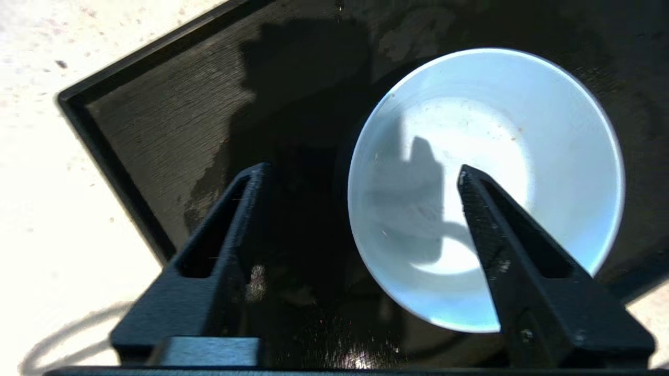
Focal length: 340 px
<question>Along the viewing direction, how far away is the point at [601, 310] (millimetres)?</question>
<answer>Close to 77 mm.</answer>
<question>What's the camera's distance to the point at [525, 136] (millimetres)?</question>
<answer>Its depth is about 176 mm.</answer>
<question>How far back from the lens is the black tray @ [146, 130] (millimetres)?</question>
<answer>It's 175 mm away.</answer>
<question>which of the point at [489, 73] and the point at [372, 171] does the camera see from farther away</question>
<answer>The point at [372, 171] is further.</answer>
